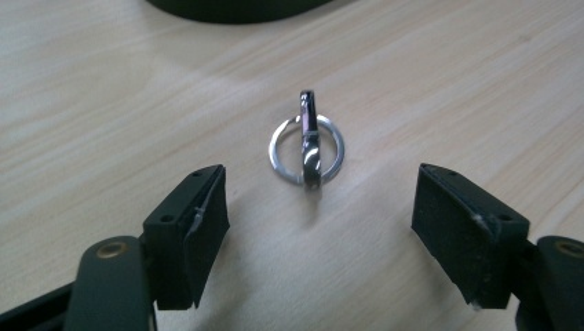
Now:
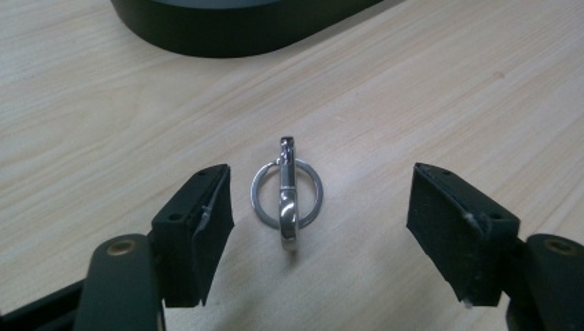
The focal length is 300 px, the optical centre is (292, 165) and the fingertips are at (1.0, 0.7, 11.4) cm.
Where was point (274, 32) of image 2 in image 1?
out of view
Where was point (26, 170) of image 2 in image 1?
[42, 129]
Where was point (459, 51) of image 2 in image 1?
[482, 16]
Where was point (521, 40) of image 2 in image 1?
[548, 4]
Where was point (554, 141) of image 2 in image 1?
out of view
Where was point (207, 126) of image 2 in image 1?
[223, 87]
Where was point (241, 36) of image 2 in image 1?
out of view
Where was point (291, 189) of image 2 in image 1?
[314, 135]
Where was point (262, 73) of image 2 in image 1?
[278, 38]
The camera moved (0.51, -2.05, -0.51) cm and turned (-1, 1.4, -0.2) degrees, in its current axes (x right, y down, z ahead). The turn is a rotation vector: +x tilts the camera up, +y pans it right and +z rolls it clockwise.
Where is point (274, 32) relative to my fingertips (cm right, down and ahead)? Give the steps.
Match in image 1: out of view, so can't triangulate
Depth by eye: about 16.0 cm
Right of the camera = (x - centre x) * depth / focal length = (274 - 292) * 16.0 / 300 = -1.0 cm
Down from the camera = (y - centre y) * depth / focal length = (32 - 165) * 16.0 / 300 = -7.1 cm
Offset = (right, down, depth) - fingertips = (-1.0, -7.1, 16.0) - (1.0, 0.7, 11.4) = (-2.0, -7.8, 4.6) cm
Would closing now pinch that exact spot? no
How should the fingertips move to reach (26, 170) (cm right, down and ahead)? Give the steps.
Match in image 1: (42, 129)
Lens distortion: small
With the camera's turn undone = (42, 129) rotated by (1, -1.4, 0.2) degrees = (29, 122)
Shift in y = 122 - 170 = -48 px
Pixels from centre = 122 - 165 = -43 px
Depth = (focal length * move down - pixels from centre * move ahead) / shift = (300 * (-2.05) - (-43) * (-0.51)) / (-48) = (-615 - 21.93) / (-48) = -636.93 / (-48) = 13.3 cm
Right of the camera = (x - centre x) * depth / focal length = (26 - 292) * 13.3 / 300 = -11.8 cm
Down from the camera = (y - centre y) * depth / focal length = (170 - 165) * 13.3 / 300 = 0.2 cm
Offset = (right, down, depth) - fingertips = (-11.8, 0.2, 13.3) - (1.0, 0.7, 11.4) = (-12.8, -0.5, 1.9) cm
Would closing now pinch that exact spot? no
